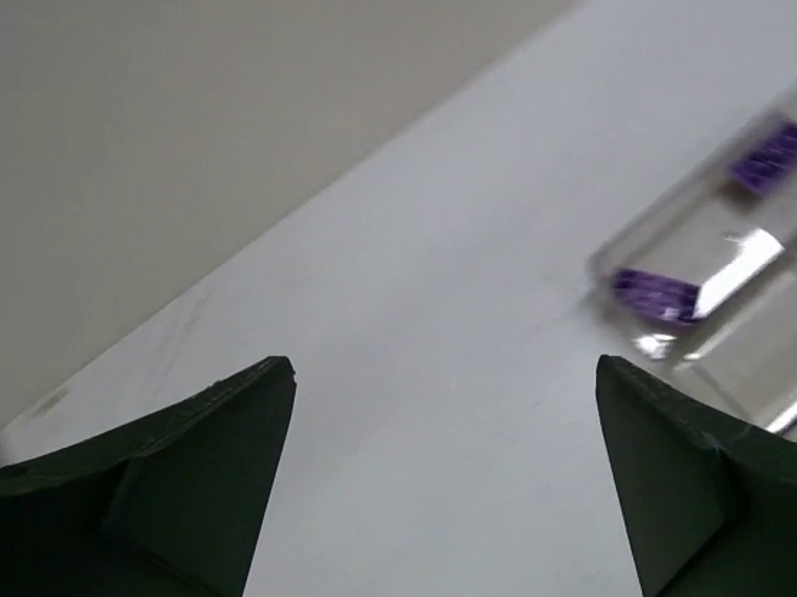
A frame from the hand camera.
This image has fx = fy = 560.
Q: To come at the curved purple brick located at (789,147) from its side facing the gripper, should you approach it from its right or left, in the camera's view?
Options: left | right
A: left
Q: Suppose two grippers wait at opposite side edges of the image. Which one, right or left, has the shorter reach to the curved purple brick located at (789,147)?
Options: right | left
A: right
